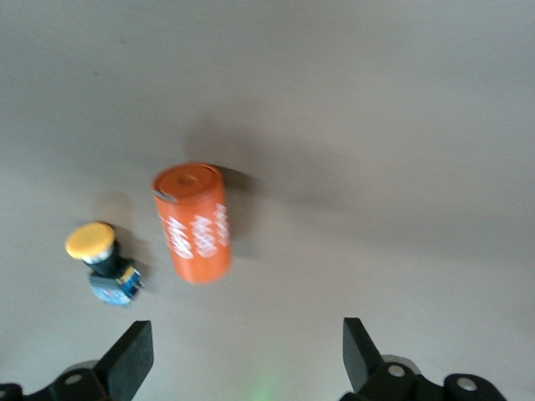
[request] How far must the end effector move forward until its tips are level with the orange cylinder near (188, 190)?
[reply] Roughly 47 mm.
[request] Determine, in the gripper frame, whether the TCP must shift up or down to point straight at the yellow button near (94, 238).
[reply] Up.
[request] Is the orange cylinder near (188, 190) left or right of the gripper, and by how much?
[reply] 41 mm to the left.
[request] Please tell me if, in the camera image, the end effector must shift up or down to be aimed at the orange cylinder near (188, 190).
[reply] Up.
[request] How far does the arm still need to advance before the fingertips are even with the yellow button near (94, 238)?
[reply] Roughly 118 mm.
